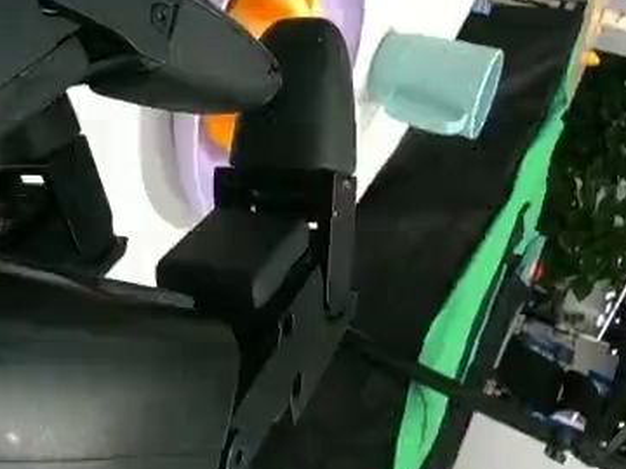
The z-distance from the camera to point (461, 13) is 81 cm.
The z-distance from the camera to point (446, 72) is 56 cm.
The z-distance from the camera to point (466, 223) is 102 cm.
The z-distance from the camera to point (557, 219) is 429 cm.
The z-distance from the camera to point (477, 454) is 175 cm.
